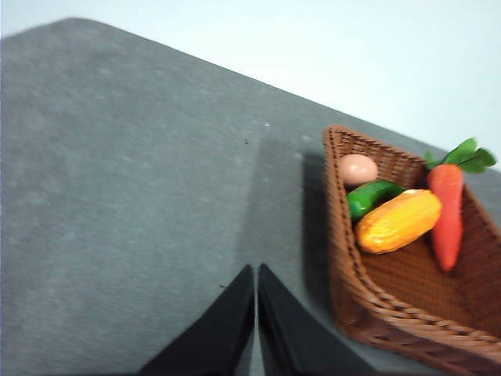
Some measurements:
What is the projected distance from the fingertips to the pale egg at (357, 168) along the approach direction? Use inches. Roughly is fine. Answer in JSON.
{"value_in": 12}
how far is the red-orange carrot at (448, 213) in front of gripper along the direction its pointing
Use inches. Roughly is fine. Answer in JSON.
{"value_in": 10}
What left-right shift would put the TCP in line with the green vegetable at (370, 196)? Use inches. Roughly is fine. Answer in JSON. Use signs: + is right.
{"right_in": 5}
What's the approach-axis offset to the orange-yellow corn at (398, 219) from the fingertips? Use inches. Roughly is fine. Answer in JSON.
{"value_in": 8}
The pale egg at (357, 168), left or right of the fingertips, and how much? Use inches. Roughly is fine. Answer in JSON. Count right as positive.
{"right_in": 5}
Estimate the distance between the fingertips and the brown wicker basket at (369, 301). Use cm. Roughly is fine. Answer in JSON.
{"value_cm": 13}
